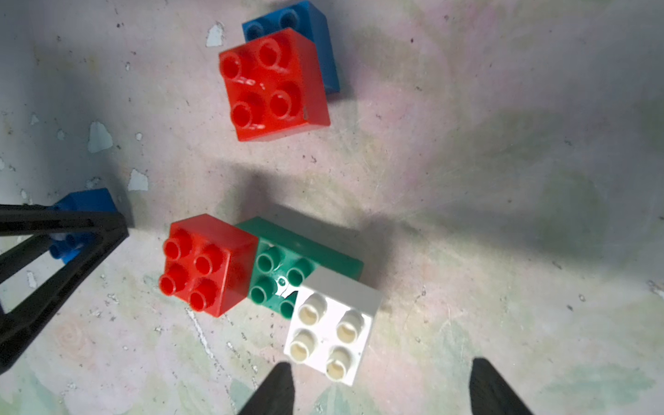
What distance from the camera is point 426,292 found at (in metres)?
0.149

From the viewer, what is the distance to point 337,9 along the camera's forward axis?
141 mm

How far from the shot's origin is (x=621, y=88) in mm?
104

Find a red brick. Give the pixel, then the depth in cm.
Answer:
(208, 262), 14.3 cm

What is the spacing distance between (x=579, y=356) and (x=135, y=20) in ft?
0.908

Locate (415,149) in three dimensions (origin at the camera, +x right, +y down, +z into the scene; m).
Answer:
(0.039, -0.025, 0.139)

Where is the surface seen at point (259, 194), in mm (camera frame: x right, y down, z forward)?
(-38, -7, 175)

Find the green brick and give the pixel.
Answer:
[292,262]

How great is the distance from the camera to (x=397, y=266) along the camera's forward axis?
152 mm

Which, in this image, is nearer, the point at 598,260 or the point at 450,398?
the point at 598,260

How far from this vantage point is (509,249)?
0.131m

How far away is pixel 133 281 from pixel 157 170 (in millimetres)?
75

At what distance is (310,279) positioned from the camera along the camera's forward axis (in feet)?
0.437

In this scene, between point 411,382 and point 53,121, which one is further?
point 53,121

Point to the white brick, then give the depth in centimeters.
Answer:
(331, 329), 12.8 centimeters

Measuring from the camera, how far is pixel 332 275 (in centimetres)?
13.8

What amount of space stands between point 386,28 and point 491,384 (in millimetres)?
131

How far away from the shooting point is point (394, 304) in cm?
15.7

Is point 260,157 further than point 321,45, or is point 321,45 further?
point 260,157

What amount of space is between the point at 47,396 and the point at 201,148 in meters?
0.248
